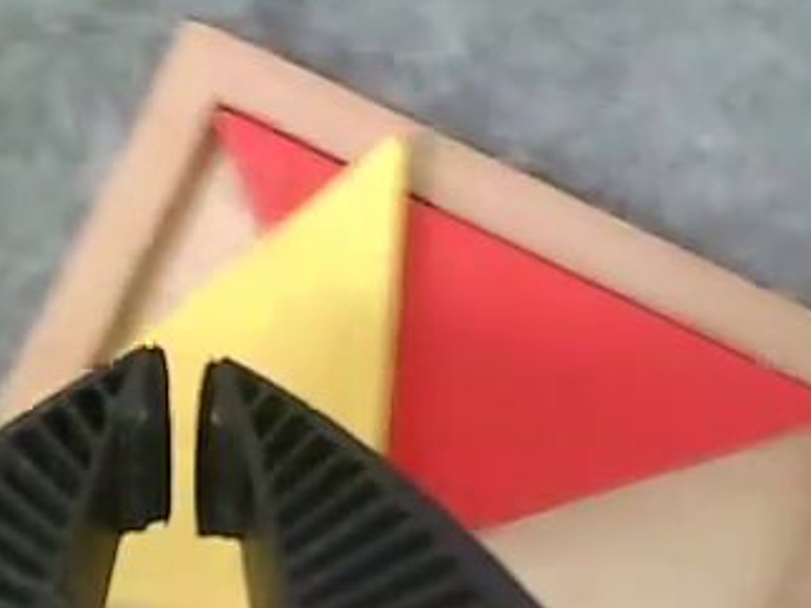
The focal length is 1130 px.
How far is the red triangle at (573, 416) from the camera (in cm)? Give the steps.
True size: about 3.4 cm
Edge pixels: (527, 514), (629, 301)
Apparent size = sqrt((629 - 527)^2 + (514 - 301)^2) = 236 px
Distance from the camera = focal length * true size / apparent size = 1130 * 3.4 / 236 = 16.3 cm
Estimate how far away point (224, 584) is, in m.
0.163
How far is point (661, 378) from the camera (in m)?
0.163
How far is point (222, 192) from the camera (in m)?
0.181
